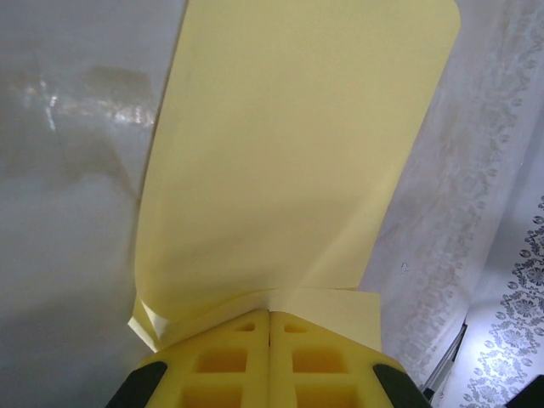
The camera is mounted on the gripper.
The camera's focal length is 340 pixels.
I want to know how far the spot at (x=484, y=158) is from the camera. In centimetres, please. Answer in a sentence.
The spot at (x=484, y=158) has a depth from the camera of 26.5 cm.
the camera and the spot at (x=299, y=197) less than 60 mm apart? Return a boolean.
false
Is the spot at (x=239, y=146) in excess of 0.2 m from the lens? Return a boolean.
false
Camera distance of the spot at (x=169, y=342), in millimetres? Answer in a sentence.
Looking through the camera, the spot at (x=169, y=342) is about 71 mm away.
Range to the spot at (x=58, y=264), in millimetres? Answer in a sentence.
Relative to the camera, the spot at (x=58, y=264) sits at a depth of 49 mm.
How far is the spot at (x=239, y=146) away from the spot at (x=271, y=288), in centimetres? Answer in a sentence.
From the spot at (x=239, y=146) to the spot at (x=271, y=288) it is 4.5 cm.
